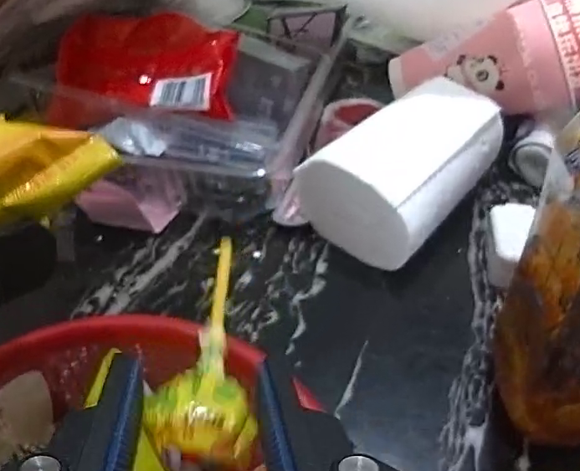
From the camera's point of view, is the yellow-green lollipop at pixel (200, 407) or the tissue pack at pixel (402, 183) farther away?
tissue pack
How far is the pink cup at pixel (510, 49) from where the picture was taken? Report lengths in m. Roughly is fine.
0.31
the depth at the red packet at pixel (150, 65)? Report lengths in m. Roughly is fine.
0.34
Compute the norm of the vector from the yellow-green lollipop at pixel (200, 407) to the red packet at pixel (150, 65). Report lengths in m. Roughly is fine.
0.29
